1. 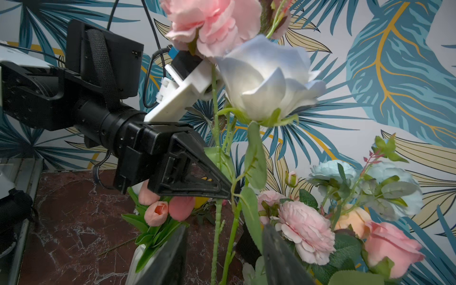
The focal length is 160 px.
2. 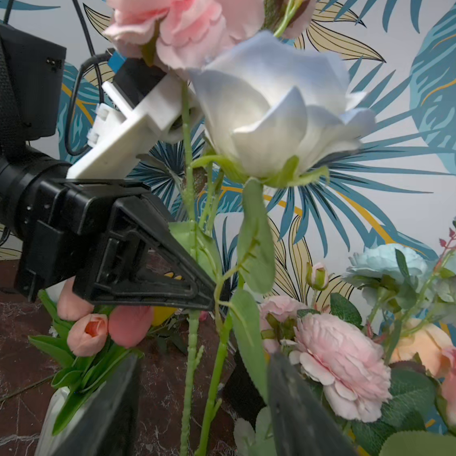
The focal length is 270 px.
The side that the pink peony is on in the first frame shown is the right.
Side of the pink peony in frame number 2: right.
